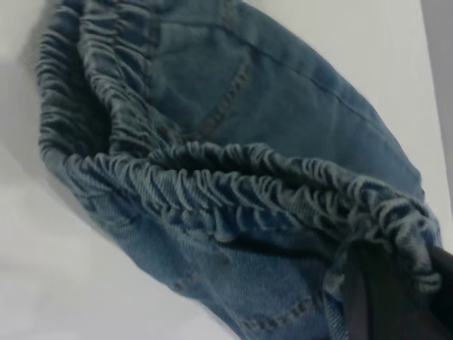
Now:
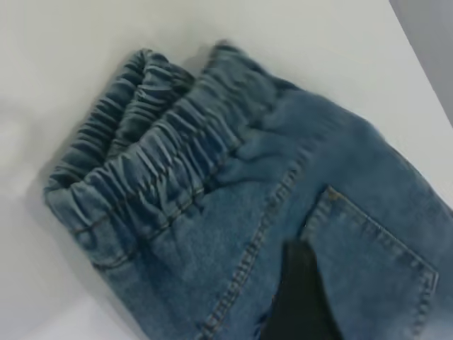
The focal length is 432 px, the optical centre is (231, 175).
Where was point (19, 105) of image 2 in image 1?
out of view
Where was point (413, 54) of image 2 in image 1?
out of view
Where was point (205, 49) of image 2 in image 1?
out of view
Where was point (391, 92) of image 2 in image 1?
out of view
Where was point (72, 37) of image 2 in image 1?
out of view
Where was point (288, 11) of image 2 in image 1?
out of view
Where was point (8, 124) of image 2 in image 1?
out of view
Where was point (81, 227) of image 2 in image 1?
moved
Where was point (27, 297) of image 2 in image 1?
out of view
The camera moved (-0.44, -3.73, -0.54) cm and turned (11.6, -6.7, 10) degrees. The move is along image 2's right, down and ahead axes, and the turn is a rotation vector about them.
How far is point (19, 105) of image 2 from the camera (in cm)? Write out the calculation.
Match in image 1: out of view, so can't triangulate
Depth by eye ≈ 20.5 cm
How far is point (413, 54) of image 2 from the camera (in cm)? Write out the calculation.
Match in image 1: out of view, so can't triangulate
Depth by eye ≈ 43.5 cm
